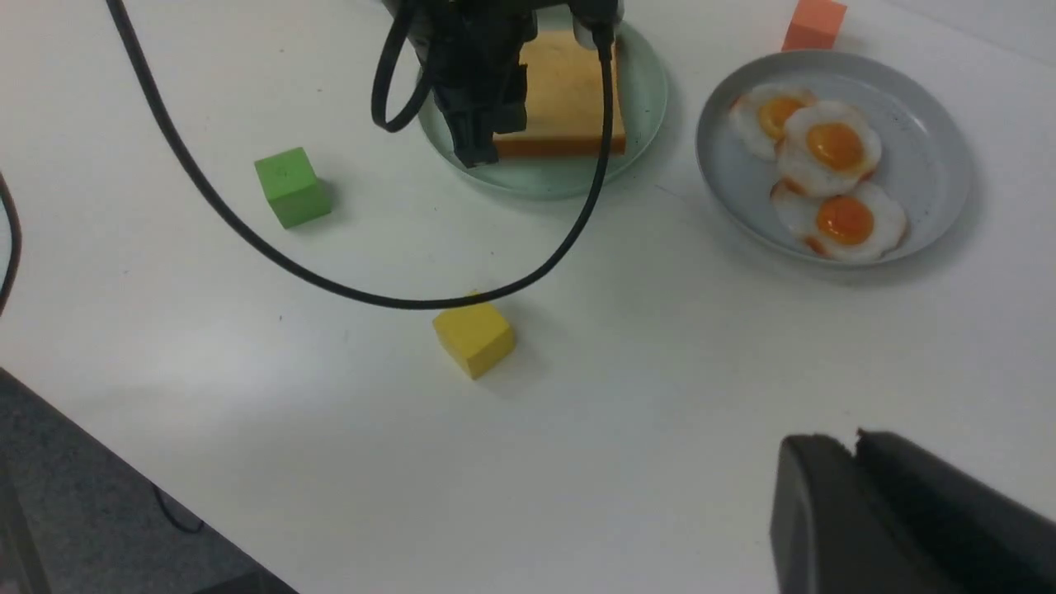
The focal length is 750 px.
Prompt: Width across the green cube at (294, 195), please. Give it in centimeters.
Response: 3.6 cm

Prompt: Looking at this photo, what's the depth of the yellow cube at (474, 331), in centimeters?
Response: 46.0 cm

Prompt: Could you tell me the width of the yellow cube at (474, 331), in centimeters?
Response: 4.0 cm

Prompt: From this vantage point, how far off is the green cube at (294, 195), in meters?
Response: 0.508 m

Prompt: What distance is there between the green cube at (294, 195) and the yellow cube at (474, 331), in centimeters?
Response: 16.3 cm

